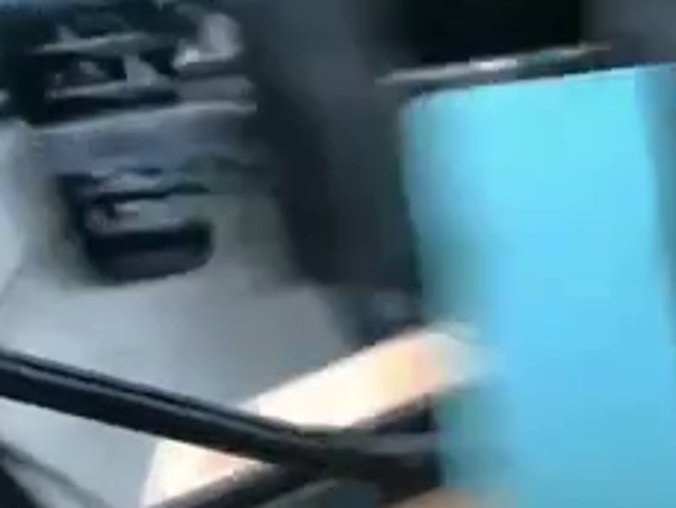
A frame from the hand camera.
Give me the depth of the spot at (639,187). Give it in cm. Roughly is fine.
11 centimeters

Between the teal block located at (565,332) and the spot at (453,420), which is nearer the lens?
the teal block located at (565,332)

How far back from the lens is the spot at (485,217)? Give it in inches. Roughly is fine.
4 inches

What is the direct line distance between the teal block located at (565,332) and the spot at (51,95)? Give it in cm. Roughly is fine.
13 centimeters

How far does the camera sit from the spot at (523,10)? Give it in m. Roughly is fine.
0.20 meters

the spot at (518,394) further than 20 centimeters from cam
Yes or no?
no

